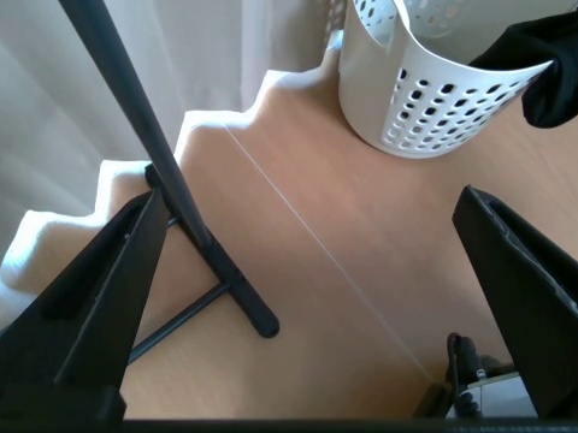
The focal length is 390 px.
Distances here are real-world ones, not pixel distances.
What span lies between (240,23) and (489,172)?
610 millimetres

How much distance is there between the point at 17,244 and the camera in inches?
28.54

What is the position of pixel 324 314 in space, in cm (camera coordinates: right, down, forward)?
(6.6, 18.5, 74.2)

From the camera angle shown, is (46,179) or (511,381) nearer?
(511,381)

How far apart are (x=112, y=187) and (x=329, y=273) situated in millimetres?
471

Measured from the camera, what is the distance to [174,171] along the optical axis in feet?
1.402

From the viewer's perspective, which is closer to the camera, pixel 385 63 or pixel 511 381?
pixel 511 381

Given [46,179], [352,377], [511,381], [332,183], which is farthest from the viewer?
[332,183]

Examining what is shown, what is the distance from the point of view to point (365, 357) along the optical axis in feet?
2.361

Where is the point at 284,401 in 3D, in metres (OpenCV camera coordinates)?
(-0.008, 0.324, 0.686)

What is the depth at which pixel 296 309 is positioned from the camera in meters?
0.741

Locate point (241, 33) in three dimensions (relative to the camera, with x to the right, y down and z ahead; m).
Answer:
(-0.078, -0.298, 0.635)

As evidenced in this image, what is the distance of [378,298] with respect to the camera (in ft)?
2.487

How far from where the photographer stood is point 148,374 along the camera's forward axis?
0.686 m

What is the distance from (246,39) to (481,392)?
0.627m

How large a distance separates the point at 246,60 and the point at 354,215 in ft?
1.203

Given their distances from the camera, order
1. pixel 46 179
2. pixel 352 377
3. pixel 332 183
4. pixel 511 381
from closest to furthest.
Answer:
pixel 511 381
pixel 46 179
pixel 352 377
pixel 332 183

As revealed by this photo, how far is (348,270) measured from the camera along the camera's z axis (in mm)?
774

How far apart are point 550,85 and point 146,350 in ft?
2.571

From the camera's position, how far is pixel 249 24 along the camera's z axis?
0.644 m

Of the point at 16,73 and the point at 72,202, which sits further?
the point at 72,202

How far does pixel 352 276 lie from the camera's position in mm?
770

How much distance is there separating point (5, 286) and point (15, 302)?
0.036 metres
